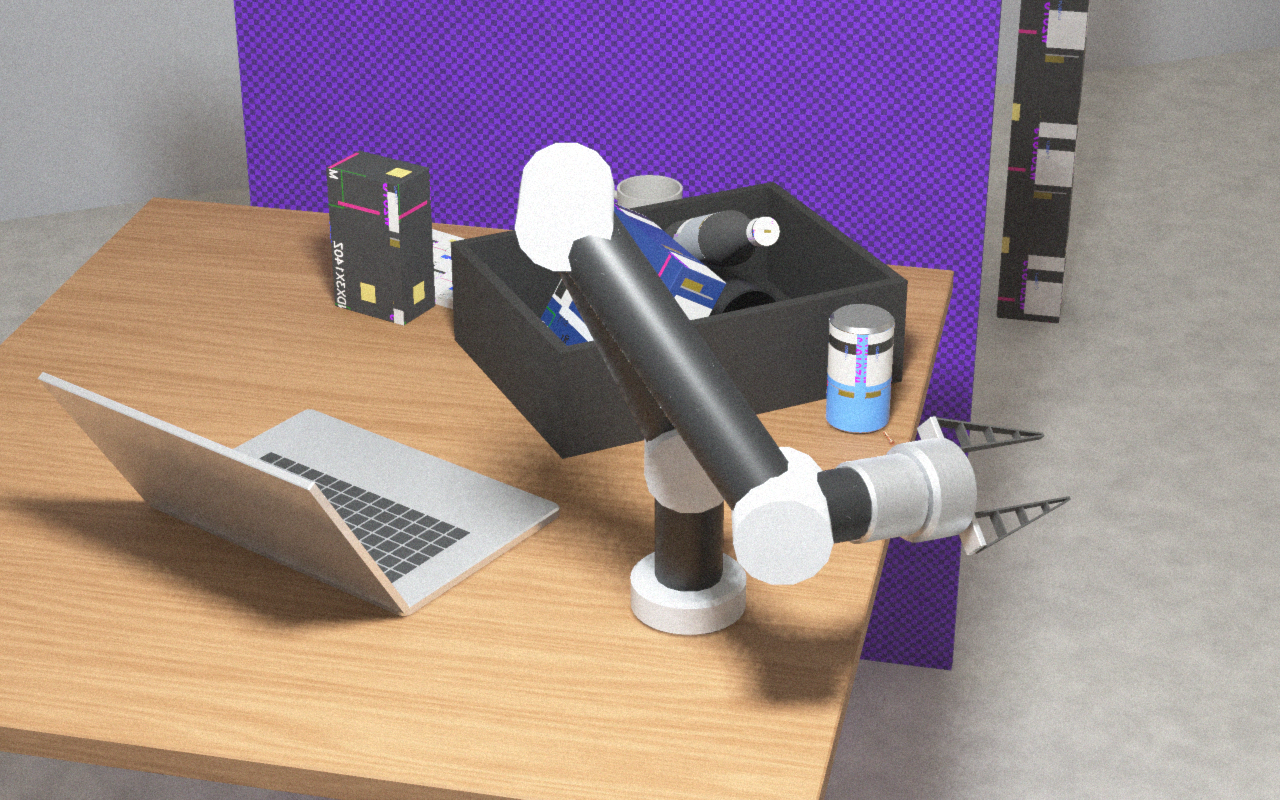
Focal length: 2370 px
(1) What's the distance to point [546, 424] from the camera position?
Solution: 243 centimeters
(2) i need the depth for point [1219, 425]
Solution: 414 centimeters
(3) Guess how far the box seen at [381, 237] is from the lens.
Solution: 264 centimeters
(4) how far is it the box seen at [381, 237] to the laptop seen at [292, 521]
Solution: 62 centimeters
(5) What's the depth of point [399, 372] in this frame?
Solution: 257 centimeters
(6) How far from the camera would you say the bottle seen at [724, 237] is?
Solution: 252 centimeters
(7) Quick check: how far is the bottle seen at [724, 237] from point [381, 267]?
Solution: 40 centimeters
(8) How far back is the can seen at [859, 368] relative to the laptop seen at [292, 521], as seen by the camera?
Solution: 32 centimeters
